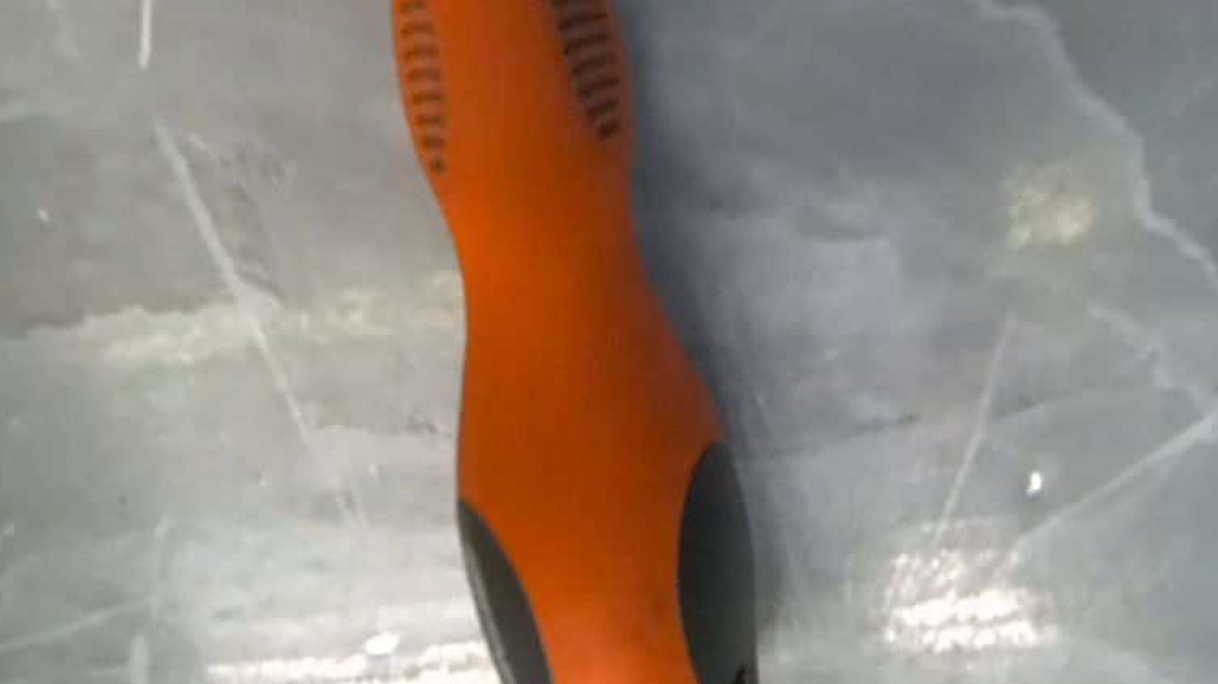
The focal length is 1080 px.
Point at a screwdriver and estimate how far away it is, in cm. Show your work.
Position in the image: (600, 510)
Endpoints: (401, 94), (621, 39)
Size in pixels = sqrt((621 - 401)**2 + (94 - 39)**2) = 227 px
Real size ~ 2.3 cm
Distance = focal length * real size / size in pixels = 1080 * 2.3 / 227 = 10.9 cm
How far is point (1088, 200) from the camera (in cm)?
12.5
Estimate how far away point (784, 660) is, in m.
0.142
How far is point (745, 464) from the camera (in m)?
0.136
